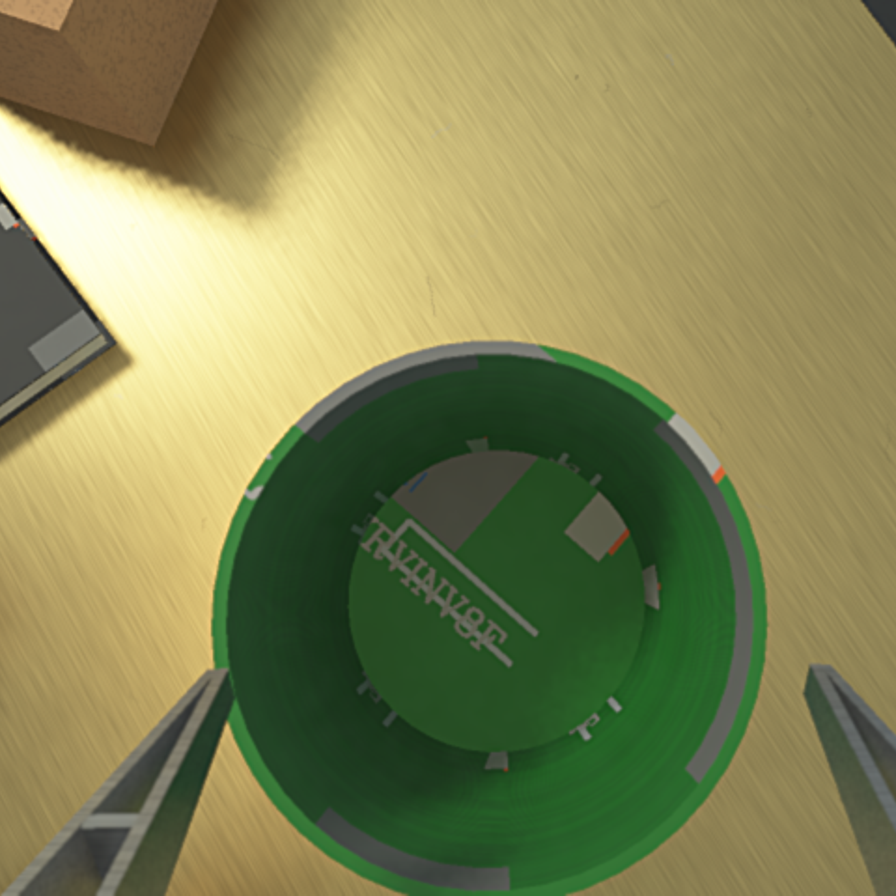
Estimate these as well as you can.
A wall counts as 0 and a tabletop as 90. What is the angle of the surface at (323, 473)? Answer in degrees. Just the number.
4
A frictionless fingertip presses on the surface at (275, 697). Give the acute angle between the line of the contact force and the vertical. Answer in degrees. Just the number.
87
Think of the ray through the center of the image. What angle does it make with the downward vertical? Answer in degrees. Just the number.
10
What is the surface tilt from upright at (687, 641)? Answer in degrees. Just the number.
5
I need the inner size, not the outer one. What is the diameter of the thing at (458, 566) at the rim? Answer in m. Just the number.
0.097
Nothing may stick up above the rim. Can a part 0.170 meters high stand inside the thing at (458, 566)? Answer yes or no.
no
